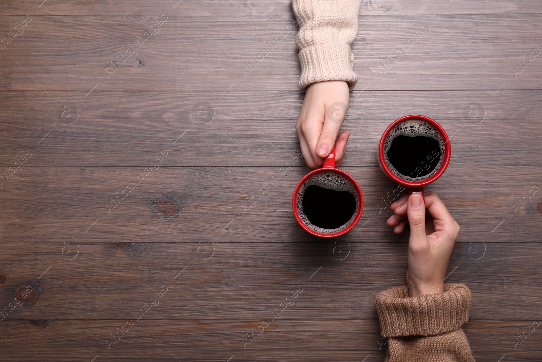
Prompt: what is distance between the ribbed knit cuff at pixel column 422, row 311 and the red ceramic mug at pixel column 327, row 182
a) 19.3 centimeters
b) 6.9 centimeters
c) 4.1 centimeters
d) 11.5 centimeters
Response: a)

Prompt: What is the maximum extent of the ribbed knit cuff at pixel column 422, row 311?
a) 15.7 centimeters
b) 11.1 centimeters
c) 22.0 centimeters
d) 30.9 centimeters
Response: b)

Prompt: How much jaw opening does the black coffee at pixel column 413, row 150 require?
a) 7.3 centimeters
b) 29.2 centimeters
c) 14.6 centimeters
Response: a)

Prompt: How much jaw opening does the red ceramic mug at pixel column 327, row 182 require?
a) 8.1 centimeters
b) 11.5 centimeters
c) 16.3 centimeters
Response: a)

